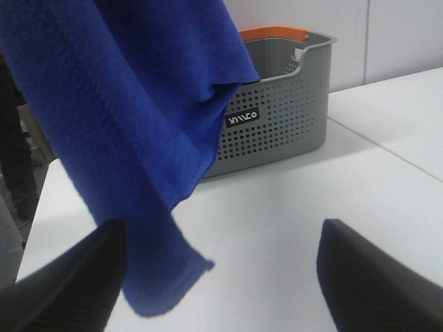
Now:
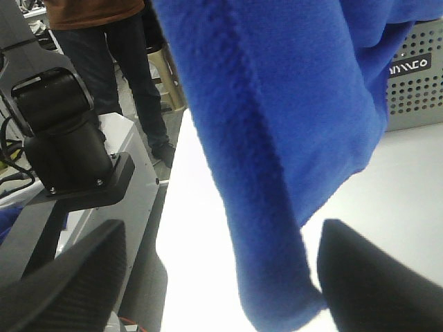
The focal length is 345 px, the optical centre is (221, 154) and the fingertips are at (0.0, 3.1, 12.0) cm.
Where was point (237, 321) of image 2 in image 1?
out of view
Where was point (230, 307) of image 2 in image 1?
out of view
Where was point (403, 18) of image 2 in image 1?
[225, 80]
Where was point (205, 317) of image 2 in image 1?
out of view
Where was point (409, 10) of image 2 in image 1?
[226, 74]
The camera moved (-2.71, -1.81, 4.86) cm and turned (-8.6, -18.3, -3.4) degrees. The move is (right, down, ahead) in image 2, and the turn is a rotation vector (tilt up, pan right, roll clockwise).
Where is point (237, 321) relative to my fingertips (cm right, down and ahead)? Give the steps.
In image 1: out of view, so can't triangulate
Estimated depth ≈ 31.4 cm
Right of the camera = (x − centre x) × depth / focal length = (237 − 221) × 31.4 / 345 = 1.5 cm
Down from the camera = (y − centre y) × depth / focal length = (321 − 154) × 31.4 / 345 = 15.2 cm
Offset = (right, down, depth) − fingertips = (1.5, 15.2, 31.4) − (0.0, 3.1, 12.0) = (1.5, 12.1, 19.4) cm
Is that point where the fingertips would close? no
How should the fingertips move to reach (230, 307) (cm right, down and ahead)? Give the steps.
In image 1: out of view, so can't triangulate
Estimated depth ≈ 32.7 cm
Right of the camera = (x − centre x) × depth / focal length = (230 − 221) × 32.7 / 345 = 0.9 cm
Down from the camera = (y − centre y) × depth / focal length = (307 − 154) × 32.7 / 345 = 14.5 cm
Offset = (right, down, depth) − fingertips = (0.9, 14.5, 32.7) − (0.0, 3.1, 12.0) = (0.9, 11.4, 20.7) cm
Is that point where the fingertips would close? no
